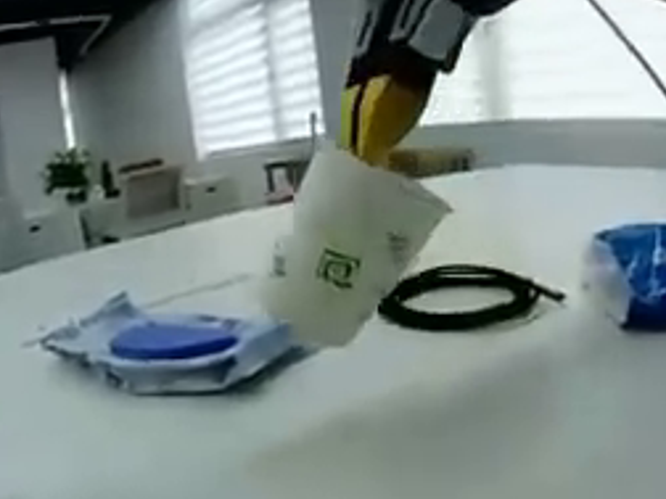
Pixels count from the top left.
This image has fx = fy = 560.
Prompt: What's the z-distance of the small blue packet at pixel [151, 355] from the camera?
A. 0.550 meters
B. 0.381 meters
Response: B

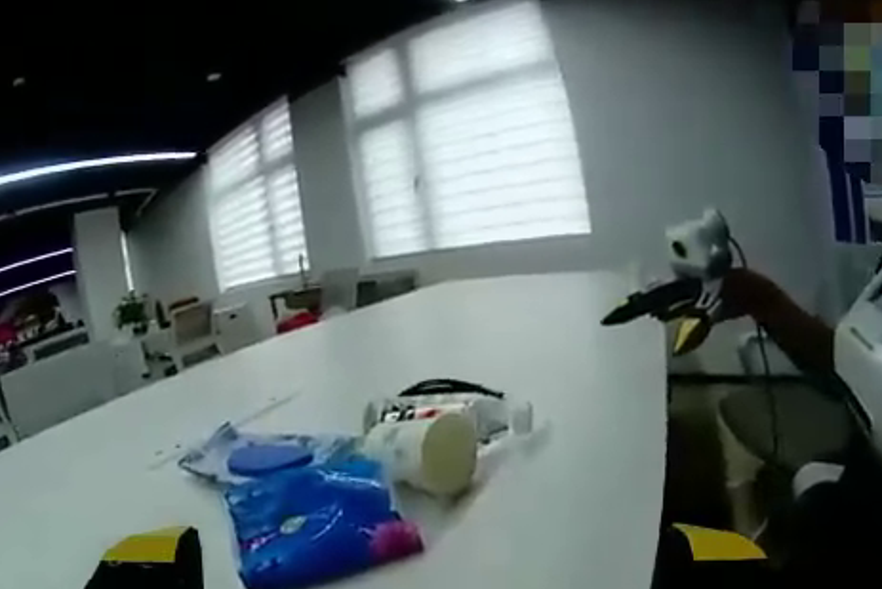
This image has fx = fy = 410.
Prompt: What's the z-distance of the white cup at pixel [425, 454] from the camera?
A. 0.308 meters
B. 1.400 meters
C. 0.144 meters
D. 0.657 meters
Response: A

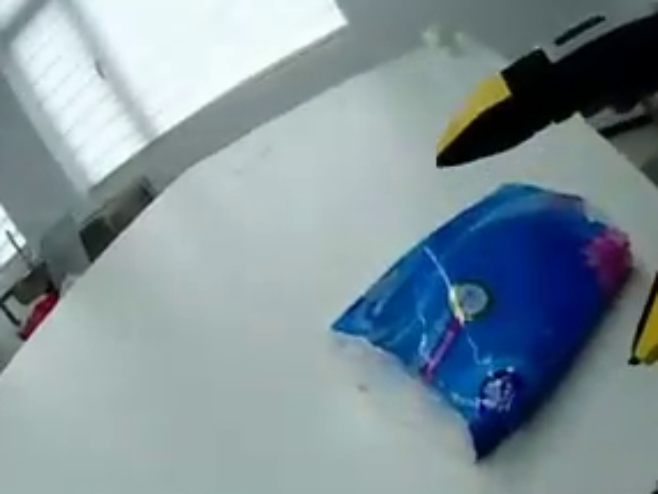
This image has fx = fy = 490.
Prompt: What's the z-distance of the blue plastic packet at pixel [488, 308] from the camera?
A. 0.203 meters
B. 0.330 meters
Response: A

